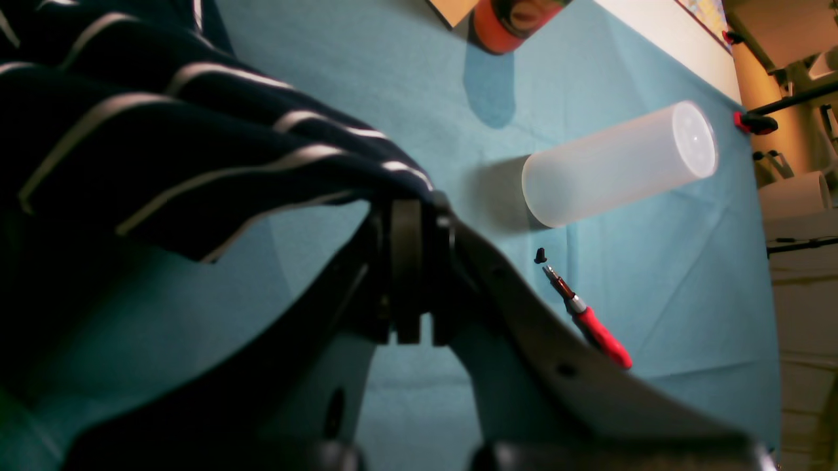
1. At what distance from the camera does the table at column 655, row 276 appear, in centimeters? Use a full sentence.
The table at column 655, row 276 has a depth from the camera of 47.1 cm.
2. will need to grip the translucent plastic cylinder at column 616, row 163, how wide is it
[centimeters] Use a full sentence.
In reality, the translucent plastic cylinder at column 616, row 163 is 6.4 cm wide.
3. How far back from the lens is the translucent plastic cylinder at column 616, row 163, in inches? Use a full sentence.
Seen from the camera, the translucent plastic cylinder at column 616, row 163 lies at a depth of 11.2 in.
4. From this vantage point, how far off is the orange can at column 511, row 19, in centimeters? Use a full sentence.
From where the picture was taken, the orange can at column 511, row 19 is about 32.7 cm away.
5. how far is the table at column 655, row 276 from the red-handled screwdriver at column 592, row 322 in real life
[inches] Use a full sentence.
Taking depth into account, the red-handled screwdriver at column 592, row 322 and the table at column 655, row 276 are 6.7 in apart.
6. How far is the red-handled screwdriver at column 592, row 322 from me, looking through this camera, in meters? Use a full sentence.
The depth of the red-handled screwdriver at column 592, row 322 is 0.370 m.
